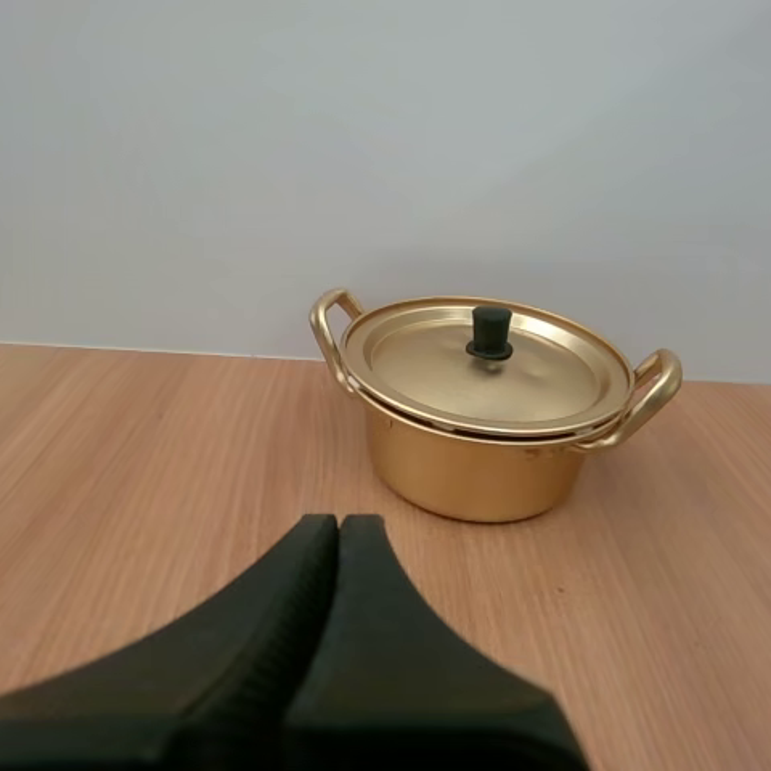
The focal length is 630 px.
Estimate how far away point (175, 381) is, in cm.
45.7
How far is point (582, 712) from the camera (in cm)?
24.8
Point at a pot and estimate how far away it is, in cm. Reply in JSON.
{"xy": [489, 397], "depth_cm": 32.1}
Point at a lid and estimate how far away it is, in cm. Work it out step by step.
Position in the image: (471, 365)
Opposite edges: (340, 351), (631, 382)
Size in pixels = sqrt((631 - 340)^2 + (382 - 351)^2) = 293 px
Real size: about 16.1 cm
Distance from the camera = focal length * real size / size in pixels = 630 * 16.1 / 293 = 34.6 cm
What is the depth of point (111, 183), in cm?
43.1
